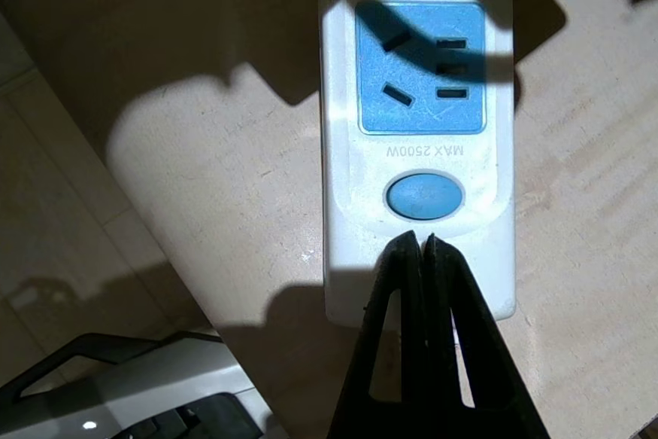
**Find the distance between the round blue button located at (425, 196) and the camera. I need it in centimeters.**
13.2 cm

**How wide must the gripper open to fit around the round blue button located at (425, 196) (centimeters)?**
1.3 cm

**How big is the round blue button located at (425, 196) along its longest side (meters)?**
0.021 m

